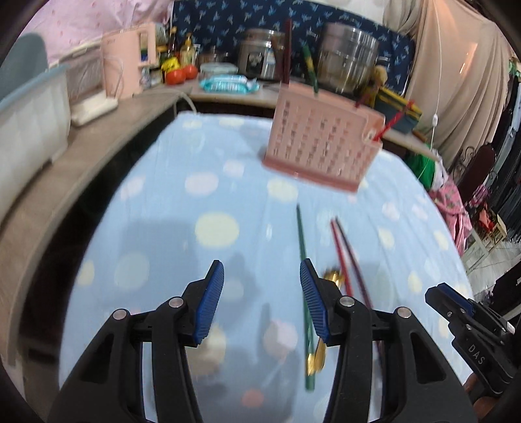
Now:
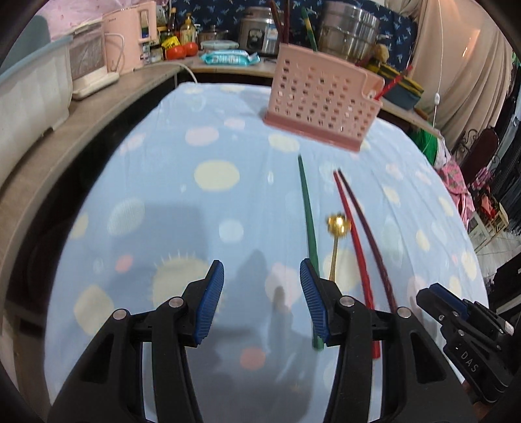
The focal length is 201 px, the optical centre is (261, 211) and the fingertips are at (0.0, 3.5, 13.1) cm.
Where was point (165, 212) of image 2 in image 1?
[169, 270]
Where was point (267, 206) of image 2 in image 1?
[265, 263]
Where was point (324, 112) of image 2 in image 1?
[324, 156]
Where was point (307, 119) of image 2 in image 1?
[306, 163]
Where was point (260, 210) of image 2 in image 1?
[259, 267]
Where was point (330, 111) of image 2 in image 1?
[329, 154]
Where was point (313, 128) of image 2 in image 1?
[311, 172]
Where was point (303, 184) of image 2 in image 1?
[300, 235]
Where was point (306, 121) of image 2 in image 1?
[304, 165]
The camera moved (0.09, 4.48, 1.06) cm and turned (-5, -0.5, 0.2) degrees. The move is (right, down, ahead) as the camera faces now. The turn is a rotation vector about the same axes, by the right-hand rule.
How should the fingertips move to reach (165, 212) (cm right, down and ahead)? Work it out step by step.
In image 1: (169, 270)
Lens distortion: too large to triangulate
Estimated depth ≈ 18.9 cm
Right of the camera ≈ -9.7 cm
Down from the camera ≈ 0.1 cm
From the fingertips = (right, down, depth) − fingertips = (-9.7, 0.1, 18.9) − (0.0, 3.5, 13.1) = (-9.7, -3.4, 5.8) cm
If I closed now, would that point be between the fingertips? no
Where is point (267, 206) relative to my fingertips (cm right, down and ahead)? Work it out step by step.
In image 1: (265, 263)
Lens distortion: small
Corrected for the turn = (265, 263) rotated by (5, 0.5, -0.2) degrees = (267, 245)
Shift in y = 245 − 206 = 39 px
Pixels from centre = 245 − 211 = 34 px
Depth = (focal length × move down − pixels from centre × move ahead) ÷ shift = (201 × 4.48 − 34 × 1.06) ÷ 39 = (900.48 − 36.04) ÷ 39 = 864.44 ÷ 39 = 22.2 cm
Right of the camera = (x − centre x) × depth ÷ focal length = (267 − 261) × 22.2 ÷ 201 = 0.7 cm
Down from the camera = (y − centre y) × depth ÷ focal length = (206 − 211) × 22.2 ÷ 201 = -0.6 cm
From the fingertips = (right, down, depth) − fingertips = (0.7, -0.6, 22.2) − (0.0, 3.5, 13.1) = (0.7, -4.1, 9.1) cm
If I closed now, would that point be between the fingertips? no
